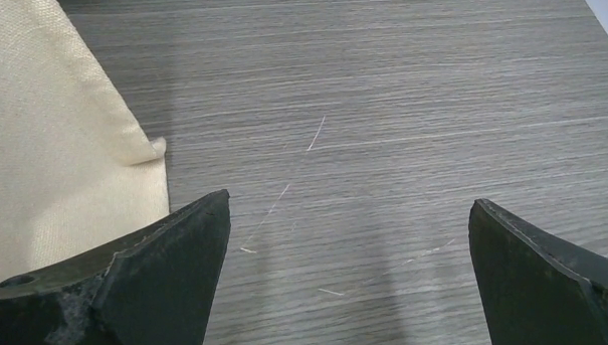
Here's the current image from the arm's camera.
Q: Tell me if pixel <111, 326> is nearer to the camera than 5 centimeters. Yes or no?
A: no
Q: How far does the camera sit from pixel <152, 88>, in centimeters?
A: around 28.6 centimeters
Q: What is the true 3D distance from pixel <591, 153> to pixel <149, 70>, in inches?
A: around 11.5 inches
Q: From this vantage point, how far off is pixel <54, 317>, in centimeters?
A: around 7.2 centimeters
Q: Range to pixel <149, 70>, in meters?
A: around 0.293 meters
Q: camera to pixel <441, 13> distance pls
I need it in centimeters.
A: around 32.4 centimeters
